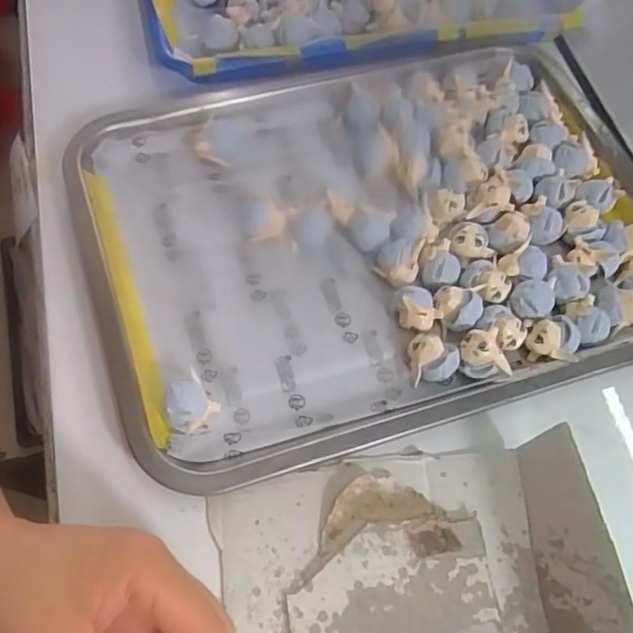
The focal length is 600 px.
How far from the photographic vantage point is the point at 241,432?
12.63 inches

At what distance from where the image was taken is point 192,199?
0.395 m

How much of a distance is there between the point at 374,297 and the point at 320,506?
0.131 m

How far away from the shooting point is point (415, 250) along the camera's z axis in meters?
0.360

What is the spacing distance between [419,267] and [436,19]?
0.213 meters

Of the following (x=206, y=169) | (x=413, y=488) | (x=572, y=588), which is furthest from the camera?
(x=206, y=169)

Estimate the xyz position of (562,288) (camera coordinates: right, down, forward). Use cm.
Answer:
(14.3, -1.5, 36.6)

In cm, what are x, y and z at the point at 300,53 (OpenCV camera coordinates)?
(-1.3, -18.1, 43.7)

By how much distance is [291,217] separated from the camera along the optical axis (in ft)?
1.236

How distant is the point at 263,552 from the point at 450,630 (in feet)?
0.316

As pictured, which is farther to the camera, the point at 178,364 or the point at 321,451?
the point at 178,364

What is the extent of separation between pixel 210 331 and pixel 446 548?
173mm

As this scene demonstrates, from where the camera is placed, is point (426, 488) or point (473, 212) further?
point (473, 212)

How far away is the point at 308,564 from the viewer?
288mm

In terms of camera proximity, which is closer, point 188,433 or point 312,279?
point 188,433

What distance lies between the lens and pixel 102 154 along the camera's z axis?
15.45 inches

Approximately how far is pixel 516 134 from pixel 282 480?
0.282m

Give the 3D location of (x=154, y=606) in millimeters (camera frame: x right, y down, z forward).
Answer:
(-60, 107, 210)

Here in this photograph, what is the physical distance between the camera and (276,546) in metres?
0.291

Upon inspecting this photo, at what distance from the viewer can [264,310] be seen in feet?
1.173

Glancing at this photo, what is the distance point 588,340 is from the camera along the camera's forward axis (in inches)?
13.97

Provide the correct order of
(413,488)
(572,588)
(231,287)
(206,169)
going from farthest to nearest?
1. (206,169)
2. (231,287)
3. (413,488)
4. (572,588)

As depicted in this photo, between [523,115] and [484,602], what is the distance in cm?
31.6
